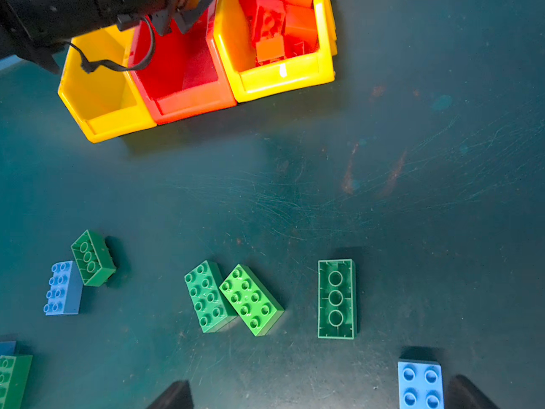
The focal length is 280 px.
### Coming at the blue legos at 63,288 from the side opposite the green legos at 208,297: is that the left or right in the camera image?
left

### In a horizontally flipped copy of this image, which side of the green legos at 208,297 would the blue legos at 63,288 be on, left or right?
right

